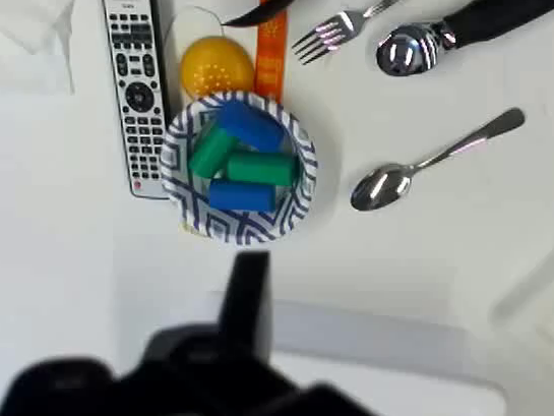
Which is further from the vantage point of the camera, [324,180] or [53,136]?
[53,136]

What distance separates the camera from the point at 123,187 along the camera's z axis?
787 millimetres

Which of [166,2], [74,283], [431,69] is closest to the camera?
[431,69]

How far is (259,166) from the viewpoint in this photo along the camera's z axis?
0.718 metres

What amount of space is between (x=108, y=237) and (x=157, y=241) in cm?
5.6

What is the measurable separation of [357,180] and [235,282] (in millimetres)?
578

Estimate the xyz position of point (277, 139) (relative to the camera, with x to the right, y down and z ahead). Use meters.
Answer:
(0.001, -0.065, 0.710)

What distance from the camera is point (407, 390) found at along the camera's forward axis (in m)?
0.639

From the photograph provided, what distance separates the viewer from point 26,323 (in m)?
0.899

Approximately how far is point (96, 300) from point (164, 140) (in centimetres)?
23.0

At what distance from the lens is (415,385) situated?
636 mm

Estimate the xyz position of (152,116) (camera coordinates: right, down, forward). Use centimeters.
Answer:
(-11.9, -8.9, 73.3)

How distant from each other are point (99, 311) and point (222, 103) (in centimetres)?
30.4

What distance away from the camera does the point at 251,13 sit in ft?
2.164

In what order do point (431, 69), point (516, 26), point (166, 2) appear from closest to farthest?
1. point (516, 26)
2. point (431, 69)
3. point (166, 2)

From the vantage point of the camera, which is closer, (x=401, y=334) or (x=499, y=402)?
(x=499, y=402)

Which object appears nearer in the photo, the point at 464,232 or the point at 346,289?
the point at 464,232

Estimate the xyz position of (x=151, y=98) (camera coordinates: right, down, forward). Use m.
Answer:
(-0.119, -0.106, 0.725)

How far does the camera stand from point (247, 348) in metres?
0.121

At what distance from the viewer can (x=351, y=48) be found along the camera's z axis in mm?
663

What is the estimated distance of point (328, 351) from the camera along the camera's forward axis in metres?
0.746

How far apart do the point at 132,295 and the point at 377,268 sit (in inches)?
10.99

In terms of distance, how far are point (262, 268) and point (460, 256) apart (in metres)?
0.594
